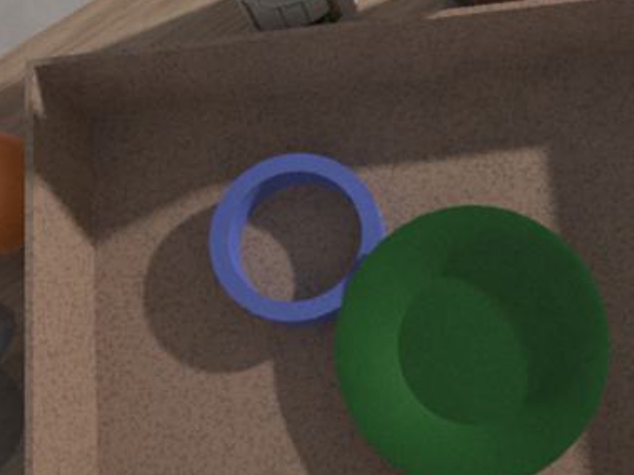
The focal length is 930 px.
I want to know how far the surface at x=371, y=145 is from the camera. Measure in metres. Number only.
0.56
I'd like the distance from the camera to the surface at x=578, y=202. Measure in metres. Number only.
0.52
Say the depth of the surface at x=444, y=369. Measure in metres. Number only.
0.49
